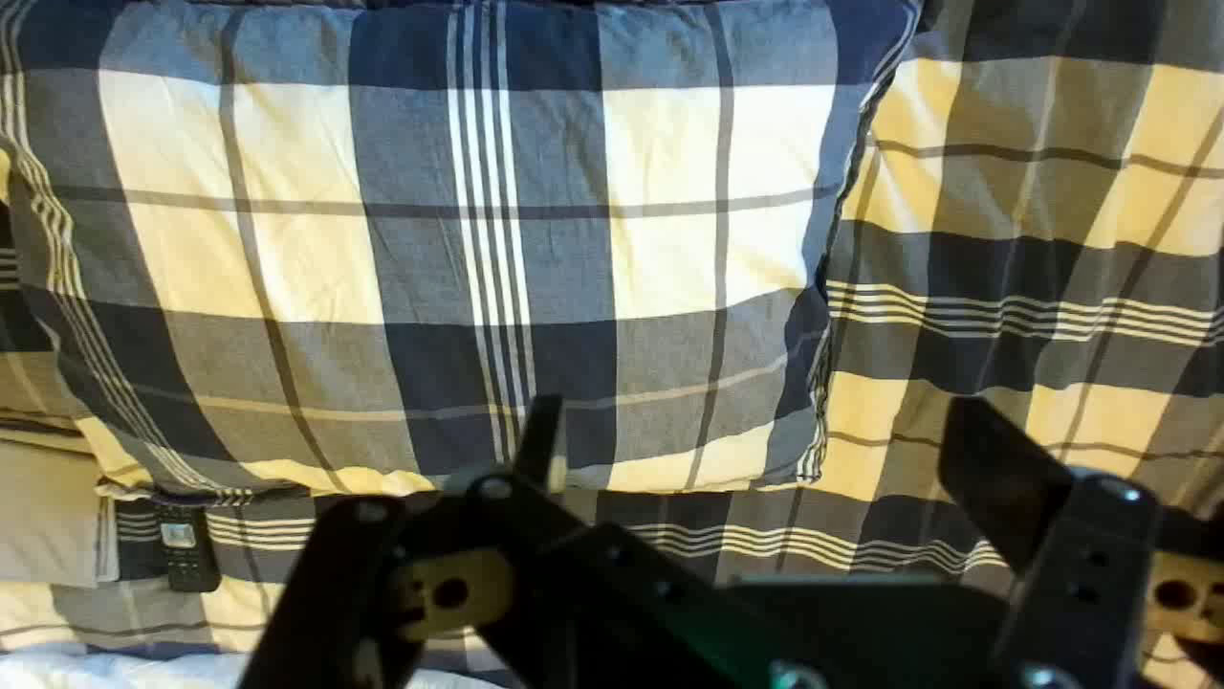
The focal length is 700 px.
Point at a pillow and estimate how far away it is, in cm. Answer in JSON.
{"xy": [388, 218], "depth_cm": 44.7}
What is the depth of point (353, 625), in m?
0.09
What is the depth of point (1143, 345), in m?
0.68
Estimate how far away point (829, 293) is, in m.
0.66
